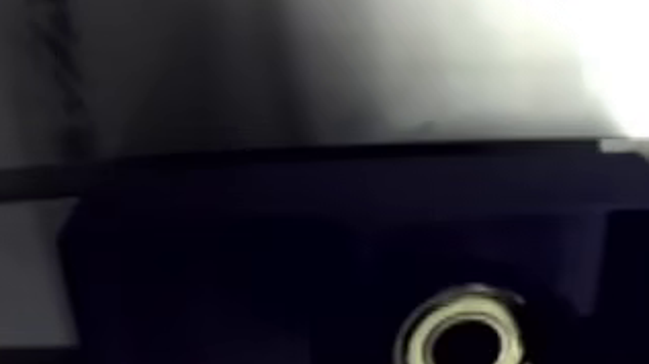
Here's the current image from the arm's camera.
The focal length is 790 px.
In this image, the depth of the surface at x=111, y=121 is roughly 167 mm.
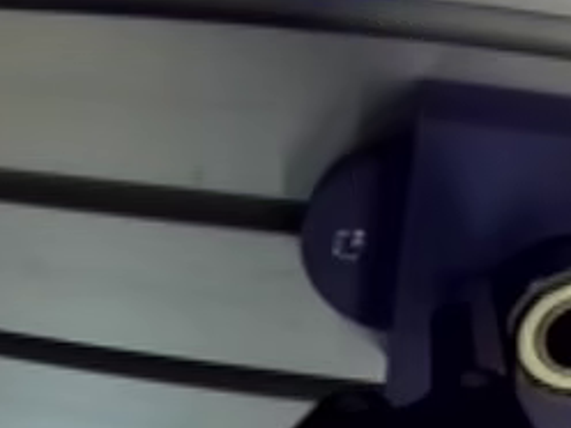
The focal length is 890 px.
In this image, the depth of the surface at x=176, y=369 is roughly 238 mm.
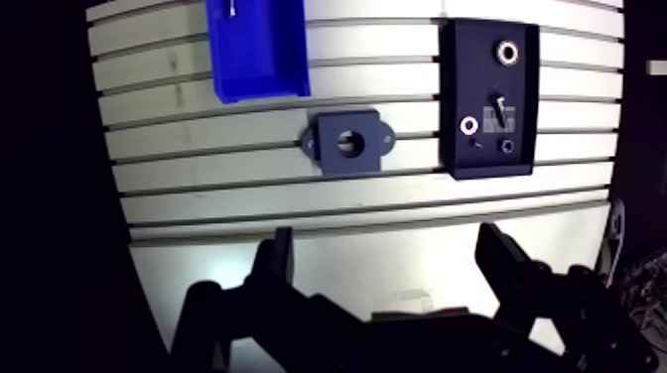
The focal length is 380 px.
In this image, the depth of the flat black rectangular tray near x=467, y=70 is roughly 448 mm.
